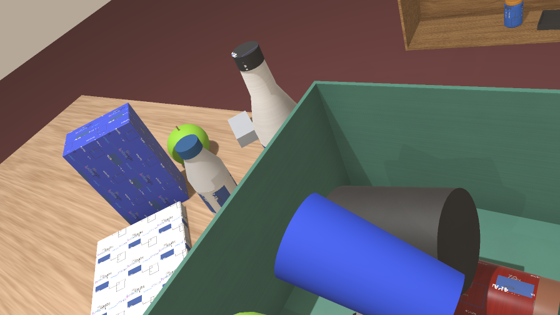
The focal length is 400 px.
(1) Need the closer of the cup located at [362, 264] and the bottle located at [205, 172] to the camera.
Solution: the cup
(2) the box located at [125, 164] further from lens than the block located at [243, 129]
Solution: no
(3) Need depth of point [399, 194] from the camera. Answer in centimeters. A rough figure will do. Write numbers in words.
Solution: thirty-two centimetres
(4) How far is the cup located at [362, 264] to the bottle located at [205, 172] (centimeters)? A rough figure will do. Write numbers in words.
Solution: twenty-seven centimetres
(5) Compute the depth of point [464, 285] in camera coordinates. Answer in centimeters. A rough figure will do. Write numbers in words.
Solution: thirty centimetres
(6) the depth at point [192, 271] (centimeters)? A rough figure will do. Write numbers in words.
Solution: thirty-two centimetres
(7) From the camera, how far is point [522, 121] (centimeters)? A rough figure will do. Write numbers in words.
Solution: thirty-four centimetres
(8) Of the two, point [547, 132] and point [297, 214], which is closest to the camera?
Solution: point [297, 214]
